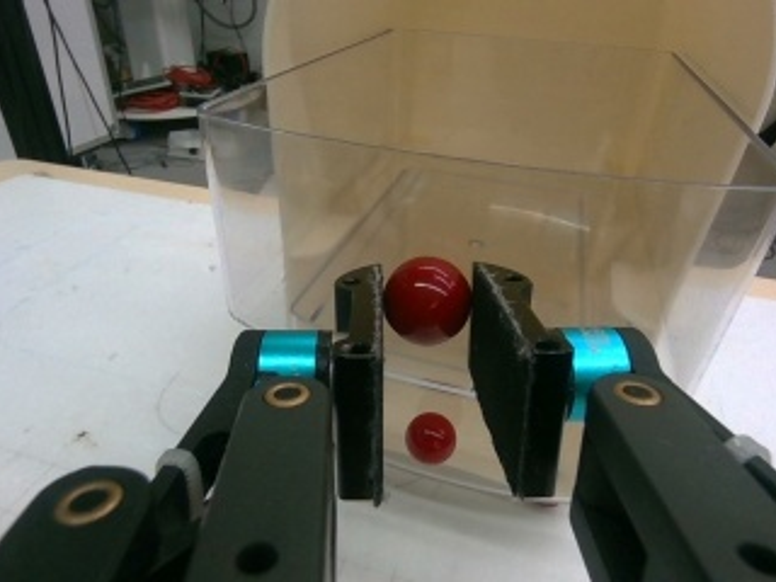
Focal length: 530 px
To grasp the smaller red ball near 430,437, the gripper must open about 16 mm.
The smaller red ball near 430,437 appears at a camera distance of 174 mm.
